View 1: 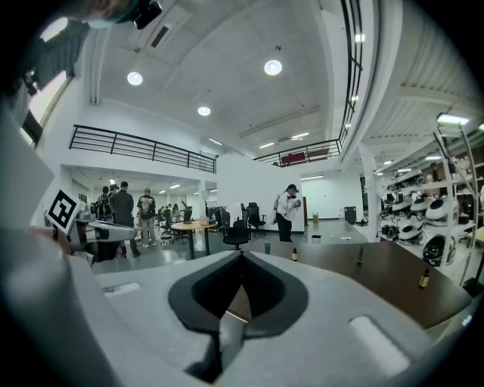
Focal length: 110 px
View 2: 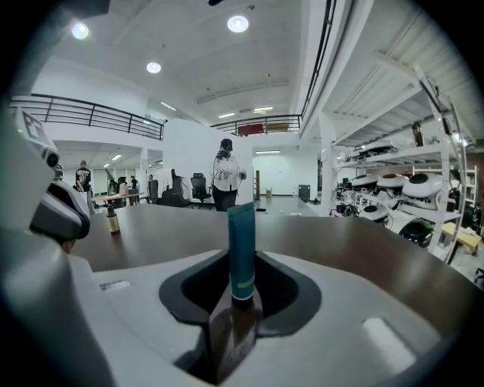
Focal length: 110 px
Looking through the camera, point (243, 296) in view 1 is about 0.37 metres away.
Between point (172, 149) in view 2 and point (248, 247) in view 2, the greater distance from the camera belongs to point (172, 149) in view 2.
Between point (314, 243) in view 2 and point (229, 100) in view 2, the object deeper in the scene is point (229, 100) in view 2.
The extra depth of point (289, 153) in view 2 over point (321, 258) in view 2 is 4.75 metres.
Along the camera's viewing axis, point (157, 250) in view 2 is 0.18 metres out.
